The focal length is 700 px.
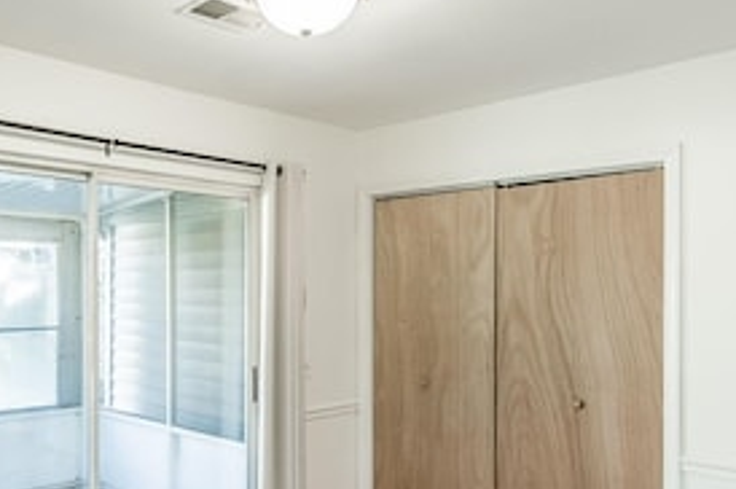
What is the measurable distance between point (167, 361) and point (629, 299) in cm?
234

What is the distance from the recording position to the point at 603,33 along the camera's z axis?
110 inches

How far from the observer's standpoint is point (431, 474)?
385 cm

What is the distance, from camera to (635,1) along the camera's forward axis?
250cm

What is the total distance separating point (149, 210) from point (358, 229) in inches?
49.8

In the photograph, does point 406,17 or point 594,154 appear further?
point 594,154

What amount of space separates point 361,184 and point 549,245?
4.07 ft

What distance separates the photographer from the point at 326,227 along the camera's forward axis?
13.4 feet

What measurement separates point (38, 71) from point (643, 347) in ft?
9.21

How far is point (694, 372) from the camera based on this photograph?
3063 millimetres

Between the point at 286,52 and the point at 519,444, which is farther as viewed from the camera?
the point at 519,444

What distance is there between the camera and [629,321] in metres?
3.25

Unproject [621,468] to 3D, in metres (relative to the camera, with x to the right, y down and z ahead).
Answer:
(1.09, 1.00, 3.23)

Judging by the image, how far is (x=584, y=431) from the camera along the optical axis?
334 cm

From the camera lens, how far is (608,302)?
130 inches

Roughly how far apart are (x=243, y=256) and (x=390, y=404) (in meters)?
1.22

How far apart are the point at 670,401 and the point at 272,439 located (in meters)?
1.81

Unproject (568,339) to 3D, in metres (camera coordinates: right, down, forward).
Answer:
(0.90, 0.46, 3.41)

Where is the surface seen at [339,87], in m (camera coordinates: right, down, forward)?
(-0.16, -0.73, 3.37)

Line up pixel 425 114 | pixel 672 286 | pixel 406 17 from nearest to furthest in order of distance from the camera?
pixel 406 17 → pixel 672 286 → pixel 425 114

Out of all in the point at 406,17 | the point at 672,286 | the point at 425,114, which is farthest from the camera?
the point at 425,114

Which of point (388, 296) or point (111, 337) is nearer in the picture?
point (111, 337)

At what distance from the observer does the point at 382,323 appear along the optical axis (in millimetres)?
4121
